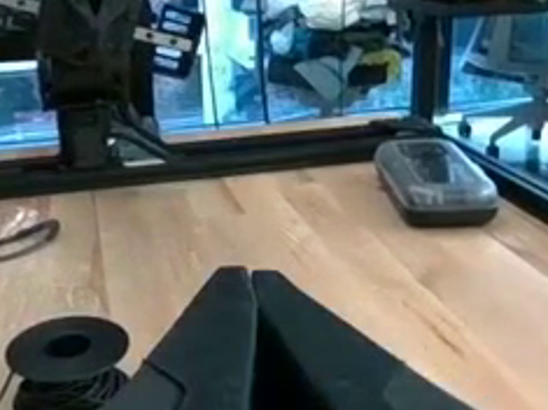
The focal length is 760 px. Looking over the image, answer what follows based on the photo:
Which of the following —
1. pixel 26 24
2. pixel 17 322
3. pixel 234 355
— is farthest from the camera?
pixel 26 24

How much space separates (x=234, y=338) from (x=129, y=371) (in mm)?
381

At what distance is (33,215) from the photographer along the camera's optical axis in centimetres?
67.9

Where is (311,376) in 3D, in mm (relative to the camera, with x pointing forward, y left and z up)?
(74, -3, -16)

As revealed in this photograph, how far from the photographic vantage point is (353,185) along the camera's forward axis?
2.451 ft

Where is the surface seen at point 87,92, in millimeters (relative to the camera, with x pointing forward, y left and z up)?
(721, 184, 111)

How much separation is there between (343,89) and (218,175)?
2.37 m

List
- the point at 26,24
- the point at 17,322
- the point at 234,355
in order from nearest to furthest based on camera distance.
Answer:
the point at 234,355 < the point at 17,322 < the point at 26,24

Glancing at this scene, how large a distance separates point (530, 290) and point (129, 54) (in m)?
0.34

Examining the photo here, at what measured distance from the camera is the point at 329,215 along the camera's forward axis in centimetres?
67.5

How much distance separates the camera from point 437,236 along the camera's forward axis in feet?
2.06

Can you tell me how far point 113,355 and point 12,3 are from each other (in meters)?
0.31

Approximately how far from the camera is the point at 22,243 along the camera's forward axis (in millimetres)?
615

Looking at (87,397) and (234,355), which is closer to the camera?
(234,355)

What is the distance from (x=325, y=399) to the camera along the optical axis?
0.07 meters

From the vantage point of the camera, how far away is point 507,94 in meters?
3.57

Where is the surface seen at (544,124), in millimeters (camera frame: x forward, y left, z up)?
(3553, -1200, 368)

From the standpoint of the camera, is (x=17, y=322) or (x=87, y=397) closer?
(x=87, y=397)

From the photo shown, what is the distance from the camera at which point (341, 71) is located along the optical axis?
3.17 meters

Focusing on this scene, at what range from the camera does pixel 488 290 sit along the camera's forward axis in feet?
1.78

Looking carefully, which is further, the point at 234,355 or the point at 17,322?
the point at 17,322

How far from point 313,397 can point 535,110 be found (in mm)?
3627
